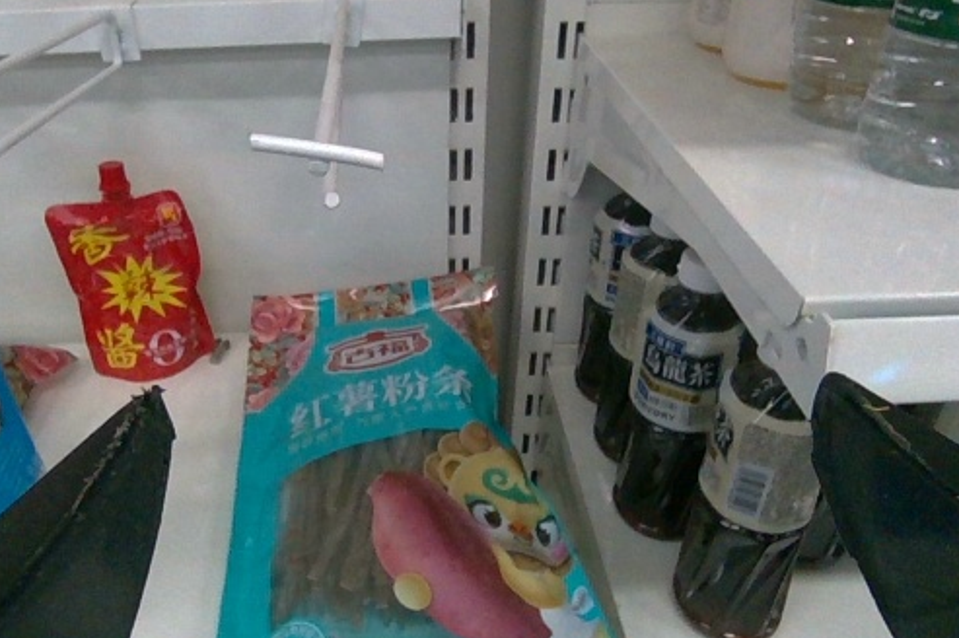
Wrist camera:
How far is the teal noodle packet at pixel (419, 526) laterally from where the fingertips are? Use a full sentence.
With respect to the gripper tips, the lateral displacement of the teal noodle packet at pixel (419, 526) is 0.006 m to the left.
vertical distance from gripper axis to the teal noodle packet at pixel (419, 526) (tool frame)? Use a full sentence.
In the wrist view, the vertical jog that puts the tool tip in line with the teal noodle packet at pixel (419, 526) is 0.268 m down.
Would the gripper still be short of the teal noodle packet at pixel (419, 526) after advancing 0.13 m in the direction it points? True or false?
True
